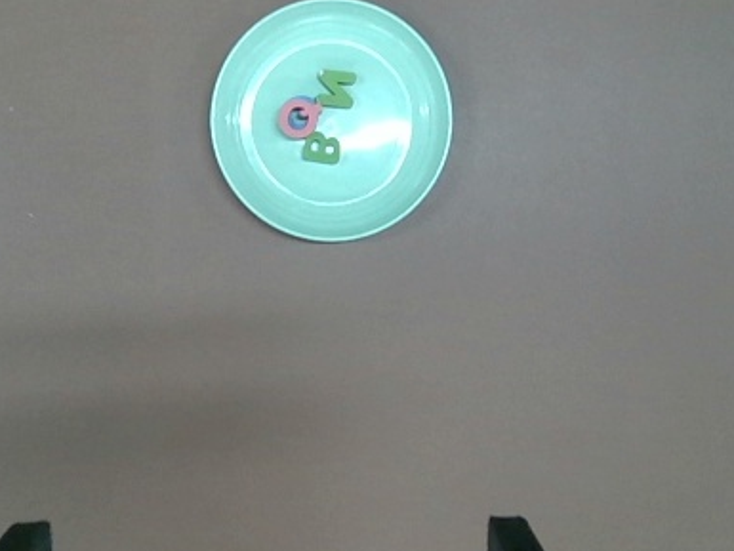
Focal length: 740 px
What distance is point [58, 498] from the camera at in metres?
0.639 m.

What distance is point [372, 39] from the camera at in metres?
0.609 m.

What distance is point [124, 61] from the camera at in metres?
0.610 m.

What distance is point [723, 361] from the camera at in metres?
0.666 m.

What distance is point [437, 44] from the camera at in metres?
0.626 m.

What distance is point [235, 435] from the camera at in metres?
0.644 m.

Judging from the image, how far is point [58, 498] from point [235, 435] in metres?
0.168 m.

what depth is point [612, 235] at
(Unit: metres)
0.650 m.

